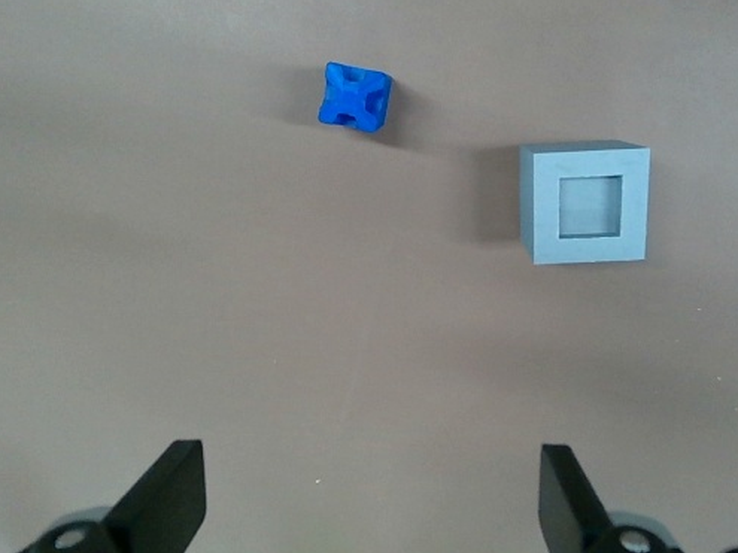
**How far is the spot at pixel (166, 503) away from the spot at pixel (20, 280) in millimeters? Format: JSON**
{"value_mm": 554}

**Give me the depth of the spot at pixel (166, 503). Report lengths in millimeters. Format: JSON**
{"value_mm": 126}

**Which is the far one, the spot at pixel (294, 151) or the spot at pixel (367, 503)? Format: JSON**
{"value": "spot at pixel (367, 503)"}

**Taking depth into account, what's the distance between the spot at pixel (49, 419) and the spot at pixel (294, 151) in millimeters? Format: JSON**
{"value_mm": 390}

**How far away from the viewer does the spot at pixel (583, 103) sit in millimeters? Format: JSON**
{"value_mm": 488}

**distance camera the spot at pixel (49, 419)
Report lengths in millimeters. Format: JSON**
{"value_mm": 637}

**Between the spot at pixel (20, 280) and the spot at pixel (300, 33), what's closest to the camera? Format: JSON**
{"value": "spot at pixel (300, 33)"}

